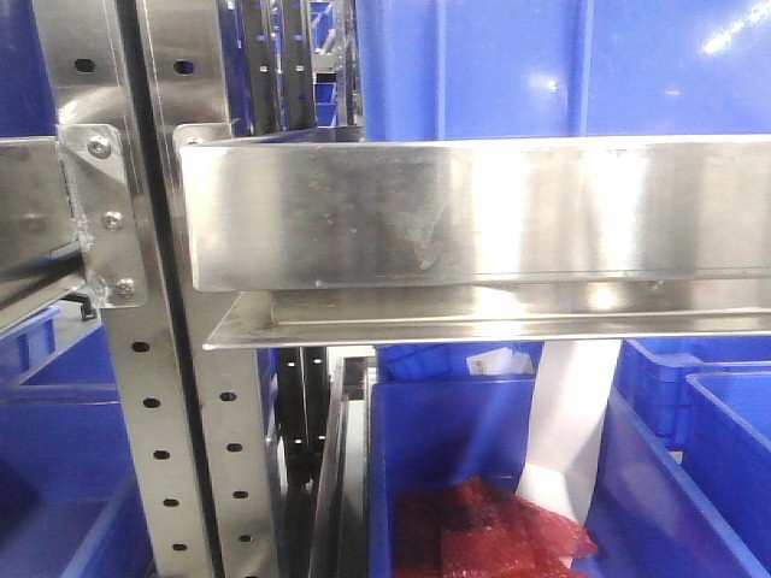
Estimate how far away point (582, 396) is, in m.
0.860
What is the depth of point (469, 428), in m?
0.910
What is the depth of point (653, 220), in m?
0.286
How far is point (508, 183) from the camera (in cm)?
28.0
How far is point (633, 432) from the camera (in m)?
0.766
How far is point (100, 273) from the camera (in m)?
0.417
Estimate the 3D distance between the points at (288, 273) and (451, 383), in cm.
66.1
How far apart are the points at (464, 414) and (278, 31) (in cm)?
68.8
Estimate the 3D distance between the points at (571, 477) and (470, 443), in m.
0.157
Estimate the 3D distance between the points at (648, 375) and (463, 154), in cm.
87.9
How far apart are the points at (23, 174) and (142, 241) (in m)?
0.084
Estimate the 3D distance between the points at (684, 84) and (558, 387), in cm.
65.3
